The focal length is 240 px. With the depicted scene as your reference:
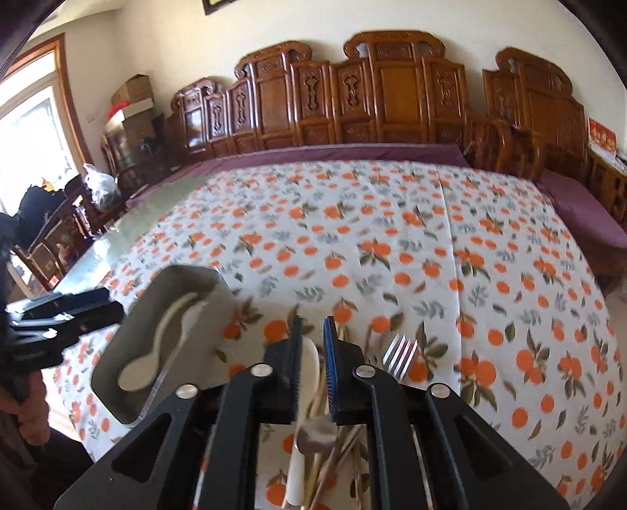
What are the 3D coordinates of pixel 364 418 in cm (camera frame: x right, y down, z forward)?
(1.7, 4.9, 6.5)

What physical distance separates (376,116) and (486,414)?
125.0 cm

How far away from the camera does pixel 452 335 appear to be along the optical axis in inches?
8.24

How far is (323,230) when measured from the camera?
1.253 ft

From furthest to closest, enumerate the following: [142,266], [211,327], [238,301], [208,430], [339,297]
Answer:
[142,266] → [238,301] → [339,297] → [211,327] → [208,430]

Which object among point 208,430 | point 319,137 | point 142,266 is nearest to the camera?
point 208,430

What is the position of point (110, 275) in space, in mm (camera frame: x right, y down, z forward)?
(-476, 24, 422)

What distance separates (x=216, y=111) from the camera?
1317mm

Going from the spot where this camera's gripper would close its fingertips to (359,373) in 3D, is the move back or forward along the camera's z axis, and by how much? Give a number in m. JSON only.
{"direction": "back", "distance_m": 0.053}

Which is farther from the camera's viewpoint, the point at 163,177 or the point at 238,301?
the point at 163,177

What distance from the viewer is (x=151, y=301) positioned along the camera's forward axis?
0.275 metres

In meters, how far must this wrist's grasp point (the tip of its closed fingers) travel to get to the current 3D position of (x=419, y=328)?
0.149

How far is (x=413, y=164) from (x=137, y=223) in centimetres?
82.7

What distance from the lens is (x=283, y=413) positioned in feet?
0.211

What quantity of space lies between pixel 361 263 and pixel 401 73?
1142mm

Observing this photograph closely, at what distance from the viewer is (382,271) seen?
11.60 inches

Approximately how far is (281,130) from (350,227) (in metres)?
1.149

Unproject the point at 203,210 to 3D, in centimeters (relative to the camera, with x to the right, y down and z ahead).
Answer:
(-26.8, -13.4, 54.2)

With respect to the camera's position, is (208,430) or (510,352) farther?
(510,352)

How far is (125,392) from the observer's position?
0.639ft

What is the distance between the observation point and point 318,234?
37.6cm

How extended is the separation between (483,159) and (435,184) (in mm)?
461

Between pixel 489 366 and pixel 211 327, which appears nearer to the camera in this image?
pixel 489 366

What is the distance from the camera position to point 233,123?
4.338ft

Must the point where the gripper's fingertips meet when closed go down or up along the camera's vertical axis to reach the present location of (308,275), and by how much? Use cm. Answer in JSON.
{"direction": "up", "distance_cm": 2.2}

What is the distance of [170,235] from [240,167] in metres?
0.793

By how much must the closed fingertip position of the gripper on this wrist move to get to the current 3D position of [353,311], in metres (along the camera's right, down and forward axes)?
(0.044, 0.015, 0.129)
